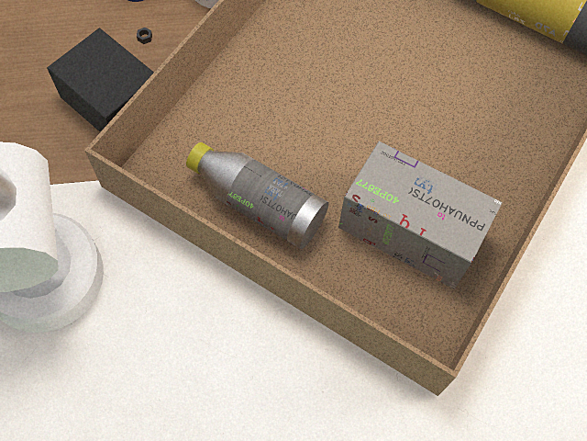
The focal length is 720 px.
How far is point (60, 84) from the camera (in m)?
0.76
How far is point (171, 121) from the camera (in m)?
0.79
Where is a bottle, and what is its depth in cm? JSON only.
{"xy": [260, 193], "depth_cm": 69.9}
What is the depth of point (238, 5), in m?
0.81
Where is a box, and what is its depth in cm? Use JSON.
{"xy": [417, 214], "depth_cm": 67.1}
